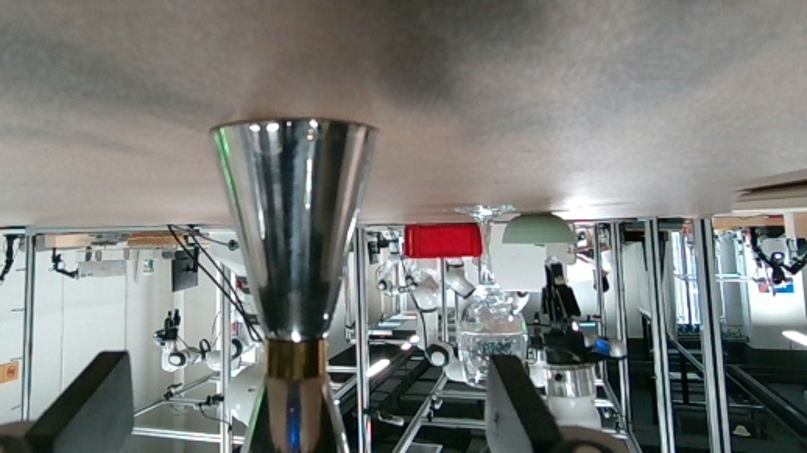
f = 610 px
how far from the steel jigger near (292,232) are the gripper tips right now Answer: Roughly 5.5 cm.
